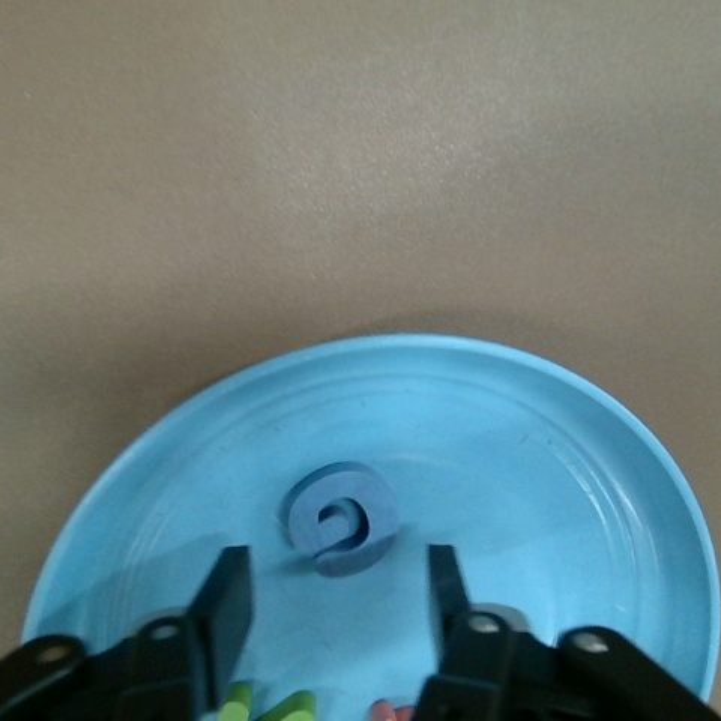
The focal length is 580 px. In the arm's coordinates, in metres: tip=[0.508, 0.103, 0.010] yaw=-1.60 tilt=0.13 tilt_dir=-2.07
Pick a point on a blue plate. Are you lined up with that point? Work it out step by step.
Blue plate: at (511, 461)
Where the gripper would land: (336, 564)
Error right in the picture ≈ 0.054 m
Error up in the picture ≈ 0.027 m
Picture right, in the arm's axes = (cos(yaw), sin(yaw)) = (cos(-1.60), sin(-1.60)) = (-0.029, -1.000)
Picture up, in the arm's axes = (-sin(yaw), cos(yaw)) = (1.000, -0.029)
Move = error right * picture right + error up * picture up = 0.054 * (-0.029, -1.000) + 0.027 * (1.000, -0.029) = (0.025, -0.055) m
Target = tip + move = (0.508, 0.103) + (0.025, -0.055) = (0.533, 0.048) m
Distance to move = sqrt(0.025^2 + (-0.055)^2) = 0.060 m
Lined up (within 0.02 m)? 0.060 >= 0.02, so no
